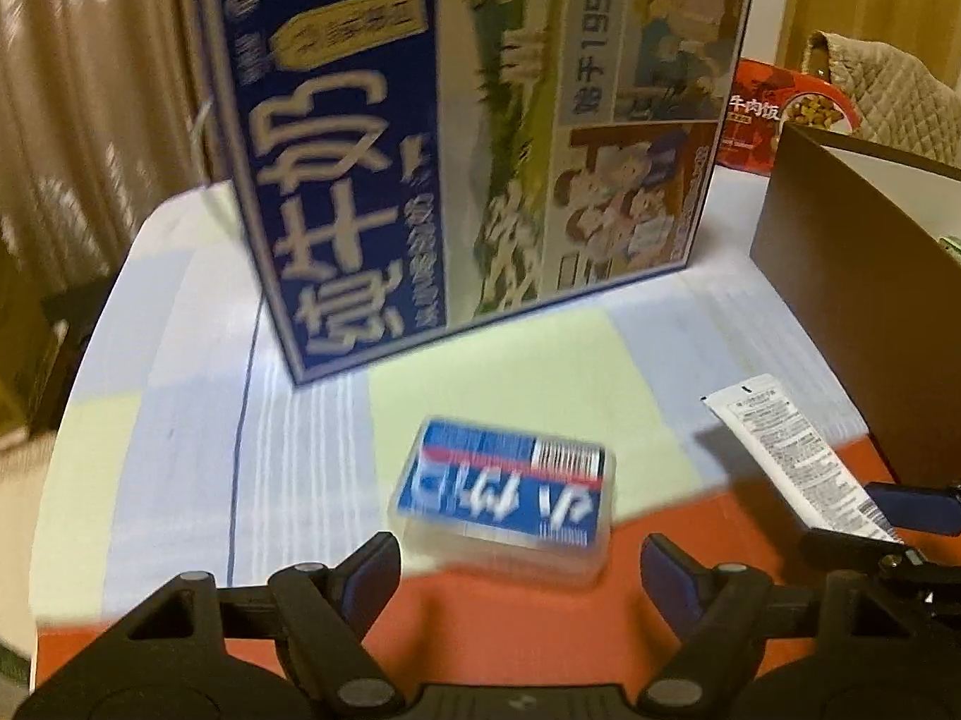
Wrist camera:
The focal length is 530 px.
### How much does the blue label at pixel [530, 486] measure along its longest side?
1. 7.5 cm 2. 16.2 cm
1. 7.5 cm

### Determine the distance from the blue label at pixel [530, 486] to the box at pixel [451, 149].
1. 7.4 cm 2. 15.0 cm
2. 15.0 cm

